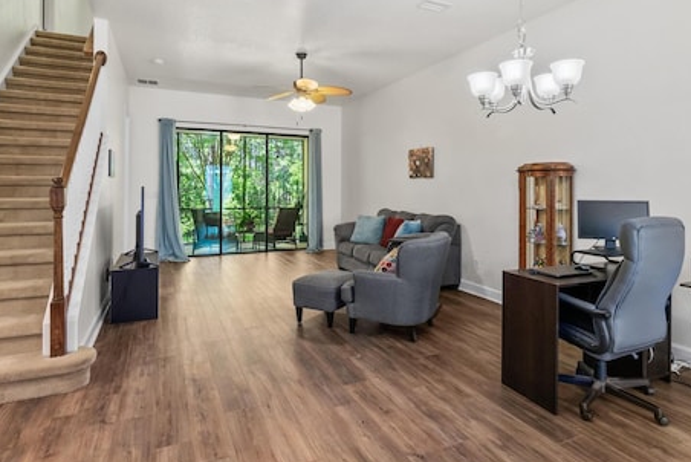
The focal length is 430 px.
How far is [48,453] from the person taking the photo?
2370mm

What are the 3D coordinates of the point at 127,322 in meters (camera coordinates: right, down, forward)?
(-2.06, 0.85, 4.42)

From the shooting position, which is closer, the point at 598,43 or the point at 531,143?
the point at 598,43

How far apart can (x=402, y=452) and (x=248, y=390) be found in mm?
1166

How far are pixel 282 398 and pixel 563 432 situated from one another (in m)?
1.66

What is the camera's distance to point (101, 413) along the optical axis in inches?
108

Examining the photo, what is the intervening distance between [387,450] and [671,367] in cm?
223

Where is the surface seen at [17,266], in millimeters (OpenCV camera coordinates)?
(-2542, 259, 3641)

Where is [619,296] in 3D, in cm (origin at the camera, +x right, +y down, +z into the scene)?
(148, 34, 225)

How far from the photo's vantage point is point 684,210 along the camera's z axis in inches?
119

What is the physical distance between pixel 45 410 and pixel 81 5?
23.8 feet

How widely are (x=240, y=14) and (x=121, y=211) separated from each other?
354 cm

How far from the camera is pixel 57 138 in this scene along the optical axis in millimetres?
4810

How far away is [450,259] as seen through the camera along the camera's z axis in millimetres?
5502

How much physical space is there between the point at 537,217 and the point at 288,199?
5717 mm

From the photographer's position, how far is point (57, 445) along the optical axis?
2.43 meters

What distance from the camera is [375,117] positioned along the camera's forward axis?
7674mm

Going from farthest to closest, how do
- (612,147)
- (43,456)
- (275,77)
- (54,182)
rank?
(275,77) → (612,147) → (54,182) → (43,456)

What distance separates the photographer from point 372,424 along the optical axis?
2528 millimetres

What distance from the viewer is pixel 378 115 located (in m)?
7.56

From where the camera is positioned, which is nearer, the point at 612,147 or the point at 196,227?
the point at 612,147

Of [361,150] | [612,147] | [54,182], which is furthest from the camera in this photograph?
[361,150]

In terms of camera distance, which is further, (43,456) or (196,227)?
(196,227)
